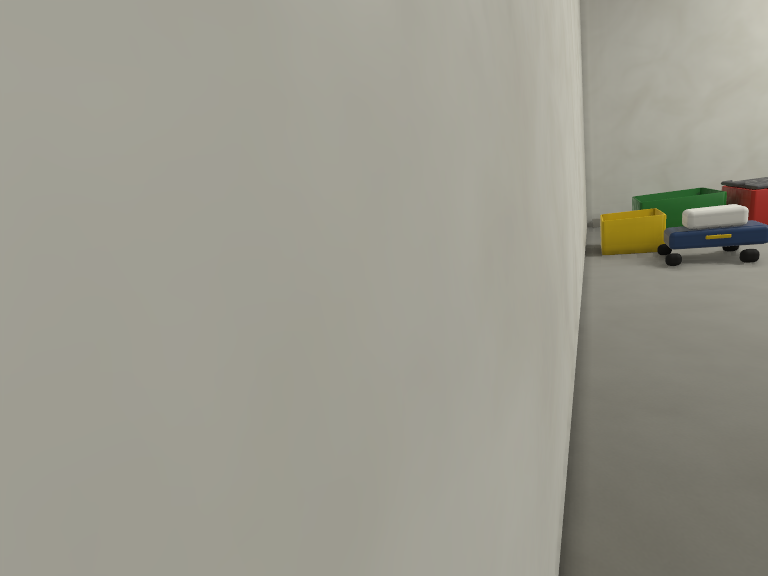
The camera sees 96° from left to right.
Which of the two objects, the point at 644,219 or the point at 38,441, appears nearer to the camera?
the point at 38,441

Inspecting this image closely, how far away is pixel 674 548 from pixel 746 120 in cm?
391.0

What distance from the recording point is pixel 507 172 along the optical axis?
0.287 m

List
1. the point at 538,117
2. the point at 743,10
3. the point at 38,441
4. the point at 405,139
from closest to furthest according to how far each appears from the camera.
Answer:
the point at 38,441
the point at 405,139
the point at 538,117
the point at 743,10

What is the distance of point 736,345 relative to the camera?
1071 mm

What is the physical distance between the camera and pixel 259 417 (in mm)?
71

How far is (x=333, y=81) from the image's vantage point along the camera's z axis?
95mm

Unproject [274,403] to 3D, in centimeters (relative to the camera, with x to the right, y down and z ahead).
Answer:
(-2.4, 2.5, 7.5)

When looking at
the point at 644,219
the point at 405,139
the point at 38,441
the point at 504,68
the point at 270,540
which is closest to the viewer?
the point at 38,441

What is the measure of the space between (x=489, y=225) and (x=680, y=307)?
1.626 meters

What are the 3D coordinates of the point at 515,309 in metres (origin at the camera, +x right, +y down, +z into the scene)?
(0.114, 0.019, 0.302)

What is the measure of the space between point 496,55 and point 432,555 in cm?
31.7

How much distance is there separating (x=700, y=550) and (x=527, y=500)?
46.5cm

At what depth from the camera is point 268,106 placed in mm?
75

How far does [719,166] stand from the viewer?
304.8 cm

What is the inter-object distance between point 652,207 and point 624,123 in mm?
1142

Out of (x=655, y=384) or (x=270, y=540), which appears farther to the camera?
(x=655, y=384)

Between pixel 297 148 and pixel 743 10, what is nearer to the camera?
pixel 297 148

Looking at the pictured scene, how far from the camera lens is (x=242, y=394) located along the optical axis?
68 millimetres

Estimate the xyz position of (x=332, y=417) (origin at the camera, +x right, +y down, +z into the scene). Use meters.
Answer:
(-0.014, 0.034, 0.091)

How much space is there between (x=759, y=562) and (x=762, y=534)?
0.191ft

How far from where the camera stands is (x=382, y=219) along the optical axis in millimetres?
115

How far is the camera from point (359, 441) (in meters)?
0.101
